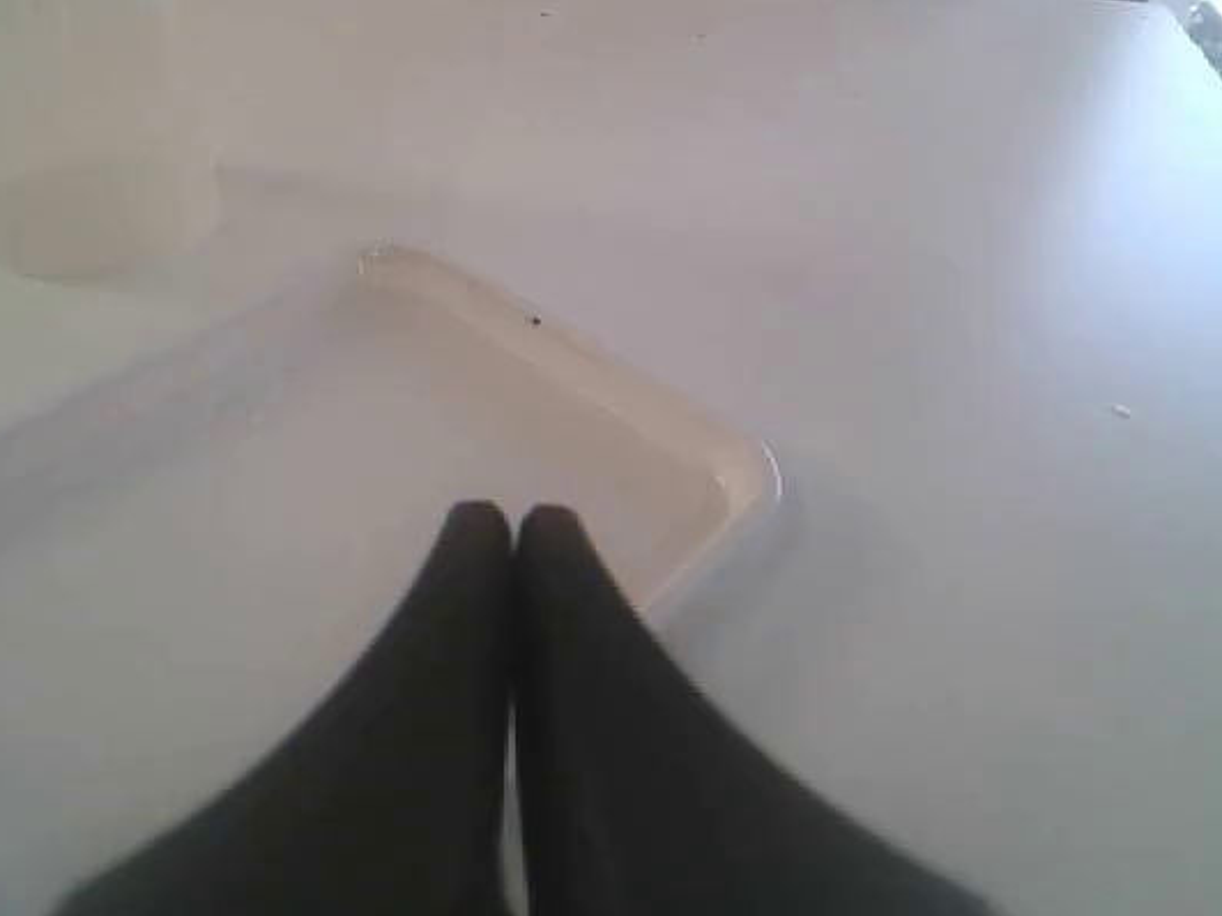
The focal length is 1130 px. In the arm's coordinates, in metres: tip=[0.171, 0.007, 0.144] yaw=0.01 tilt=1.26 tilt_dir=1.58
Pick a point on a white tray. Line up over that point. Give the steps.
White tray: pixel (231, 548)
Going straight down, the gripper lands: below the picture
Offset right in the picture ≈ -0.066 m
Offset up in the picture ≈ 0.119 m
Picture right, in the arm's axes = (cos(yaw), sin(yaw)) = (cos(0.01), sin(0.01)) = (1.000, 0.010)
Picture up, in the arm's axes = (-sin(yaw), cos(yaw)) = (-0.010, 1.000)
Move = offset right · picture right + offset up · picture up = -0.066 · (1.000, 0.010) + 0.119 · (-0.010, 1.000) = (-0.067, 0.118) m
New position = tip + move = (0.171, 0.007) + (-0.067, 0.118) = (0.104, 0.125) m
Distance to move = √((-0.067)² + 0.118²) = 0.136 m
Lined up before moving (within 0.02 m)? 0.136 ≥ 0.02, so no
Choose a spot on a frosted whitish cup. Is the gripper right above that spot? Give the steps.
Frosted whitish cup: pixel (42, 47)
Going straight down, the gripper lands: below the picture
Offset right in the picture ≈ -0.131 m
Offset up in the picture ≈ 0.229 m
Picture right, in the arm's axes = (cos(yaw), sin(yaw)) = (cos(0.01), sin(0.01)) = (1.000, 0.010)
Picture up, in the arm's axes = (-sin(yaw), cos(yaw)) = (-0.010, 1.000)
Move = offset right · picture right + offset up · picture up = -0.131 · (1.000, 0.010) + 0.229 · (-0.010, 1.000) = (-0.133, 0.228) m
New position = tip + move = (0.171, 0.007) + (-0.133, 0.228) = (0.038, 0.235) m
Distance to move = √((-0.133)² + 0.228²) = 0.264 m
Lined up (within 0.02 m)? 0.264 ≥ 0.02, so no
